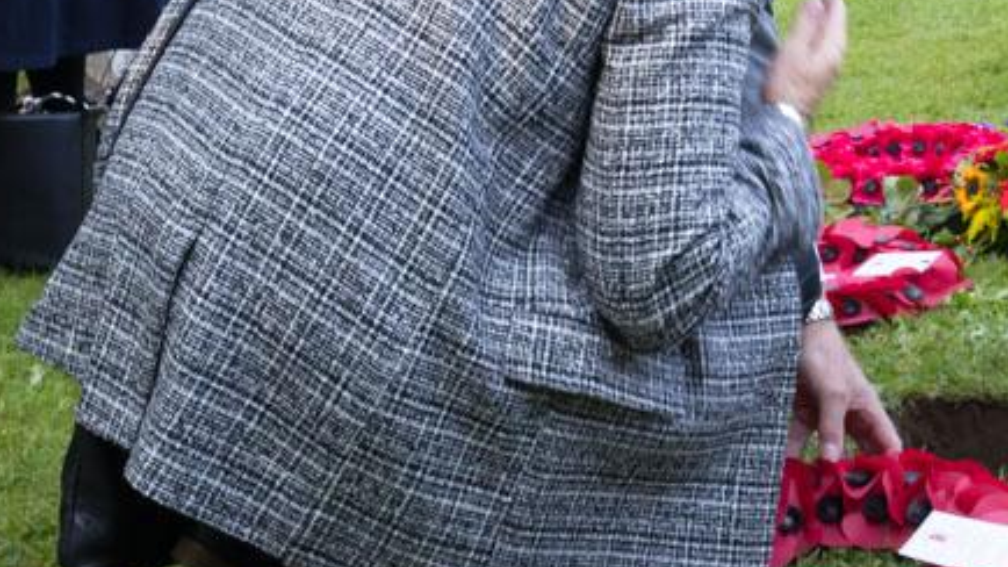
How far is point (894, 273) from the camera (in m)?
4.20
